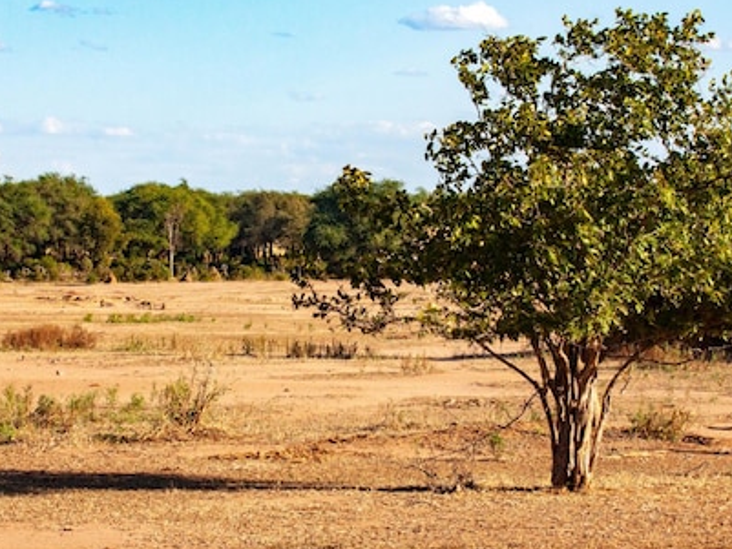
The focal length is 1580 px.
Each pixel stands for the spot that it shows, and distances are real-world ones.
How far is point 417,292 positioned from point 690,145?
57.2m

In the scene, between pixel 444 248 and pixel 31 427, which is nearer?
pixel 444 248

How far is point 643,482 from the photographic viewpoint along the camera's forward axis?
18407 millimetres

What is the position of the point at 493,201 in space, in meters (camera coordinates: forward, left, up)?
(16.00, -1.29, 0.74)

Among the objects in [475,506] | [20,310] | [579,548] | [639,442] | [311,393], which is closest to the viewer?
[579,548]

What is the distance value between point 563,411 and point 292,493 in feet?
10.3

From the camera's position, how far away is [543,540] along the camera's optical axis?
14.0 metres

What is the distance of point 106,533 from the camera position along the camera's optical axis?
14.9 m

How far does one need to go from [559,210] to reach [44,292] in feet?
199

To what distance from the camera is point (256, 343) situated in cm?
4462

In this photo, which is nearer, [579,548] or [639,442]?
[579,548]

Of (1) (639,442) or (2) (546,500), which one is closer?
(2) (546,500)

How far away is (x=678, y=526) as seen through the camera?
1483 centimetres

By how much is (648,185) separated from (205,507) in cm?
567

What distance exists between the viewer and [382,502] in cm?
1679

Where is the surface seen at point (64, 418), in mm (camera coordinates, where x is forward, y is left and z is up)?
(25200, 4806, -2301)

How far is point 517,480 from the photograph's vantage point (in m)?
19.0

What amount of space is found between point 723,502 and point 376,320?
4142 millimetres

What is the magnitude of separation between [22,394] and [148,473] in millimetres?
10120

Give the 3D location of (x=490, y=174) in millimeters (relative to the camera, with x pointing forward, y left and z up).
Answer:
(16676, -1309, 1059)

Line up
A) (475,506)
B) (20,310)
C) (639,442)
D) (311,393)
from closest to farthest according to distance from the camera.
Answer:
1. (475,506)
2. (639,442)
3. (311,393)
4. (20,310)

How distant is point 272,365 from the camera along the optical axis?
119ft

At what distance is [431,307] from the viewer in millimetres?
16272
